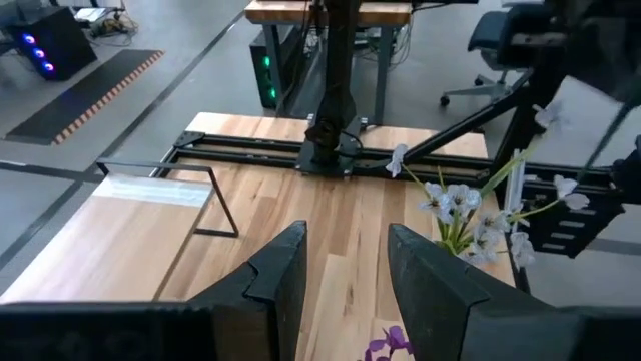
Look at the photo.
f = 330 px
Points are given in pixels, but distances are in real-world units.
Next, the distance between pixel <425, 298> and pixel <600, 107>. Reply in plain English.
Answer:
3.022 metres or so.
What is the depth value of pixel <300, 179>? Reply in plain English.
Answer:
About 0.725 metres from the camera.
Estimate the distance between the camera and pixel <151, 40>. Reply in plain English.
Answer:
It's roughly 3.337 metres from the lens.
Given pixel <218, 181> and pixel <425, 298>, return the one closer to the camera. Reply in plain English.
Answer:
Pixel <425, 298>, I think.
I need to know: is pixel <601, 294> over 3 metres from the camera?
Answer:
no
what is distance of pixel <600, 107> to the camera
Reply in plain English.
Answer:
It's about 2.297 metres away.
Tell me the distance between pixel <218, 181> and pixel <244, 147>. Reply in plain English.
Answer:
Estimated: 0.113 metres.
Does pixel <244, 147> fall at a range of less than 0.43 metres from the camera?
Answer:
no
